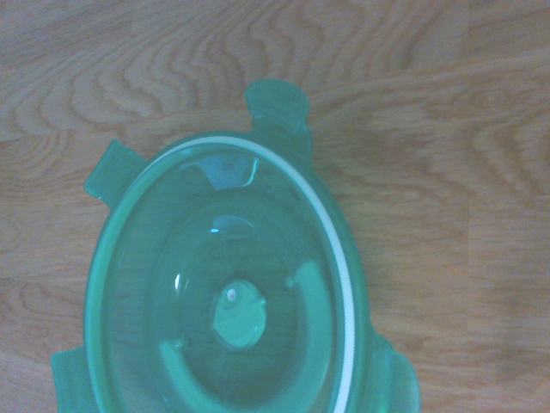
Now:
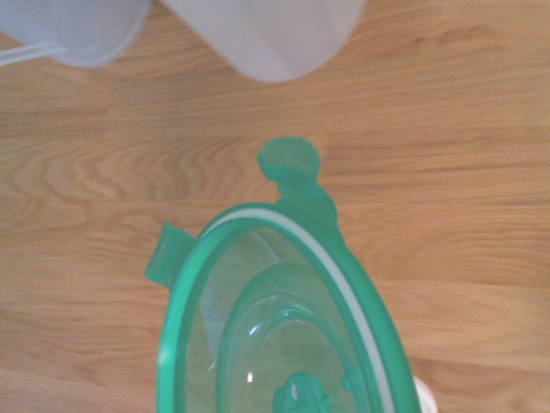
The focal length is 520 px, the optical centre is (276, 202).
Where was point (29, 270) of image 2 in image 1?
[64, 226]
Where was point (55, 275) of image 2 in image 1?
[92, 230]
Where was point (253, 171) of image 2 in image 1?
[338, 31]
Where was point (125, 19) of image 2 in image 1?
out of view
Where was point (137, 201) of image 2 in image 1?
[178, 114]
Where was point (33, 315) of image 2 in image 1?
[72, 283]
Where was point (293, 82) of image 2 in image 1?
out of view
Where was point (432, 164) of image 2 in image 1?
out of view
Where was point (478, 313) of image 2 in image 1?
out of view
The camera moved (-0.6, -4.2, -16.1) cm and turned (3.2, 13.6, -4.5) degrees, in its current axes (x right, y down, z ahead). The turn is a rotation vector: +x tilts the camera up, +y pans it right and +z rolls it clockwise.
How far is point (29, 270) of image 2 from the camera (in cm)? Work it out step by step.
Match in image 1: (64, 226)
Lens distortion: small
Corrected for the turn = (64, 226) rotated by (-3.2, -13.6, 4.5) degrees = (-103, 236)
Disparity in x = -103 - 29 = -132 px
Pixels from centre = -103 - 276 = -379 px
Depth = (focal length * move right - pixels from centre * move ahead) / disparity = (520 * (-0.6) - (-379) * (-16.1)) / (-132) = (-312 - 6101.9) / (-132) = -6413.9 / (-132) = 48.6 cm
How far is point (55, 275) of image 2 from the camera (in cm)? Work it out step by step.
Match in image 1: (92, 230)
Lens distortion: small
Corrected for the turn = (92, 230) rotated by (-3.2, -13.6, 4.5) degrees = (-67, 243)
Disparity in x = -67 - 55 = -122 px
Pixels from centre = -67 - 276 = -343 px
Depth = (focal length * move right - pixels from centre * move ahead) / disparity = (520 * (-0.6) - (-343) * (-16.1)) / (-122) = (-312 - 5522.3) / (-122) = -5834.3 / (-122) = 47.8 cm
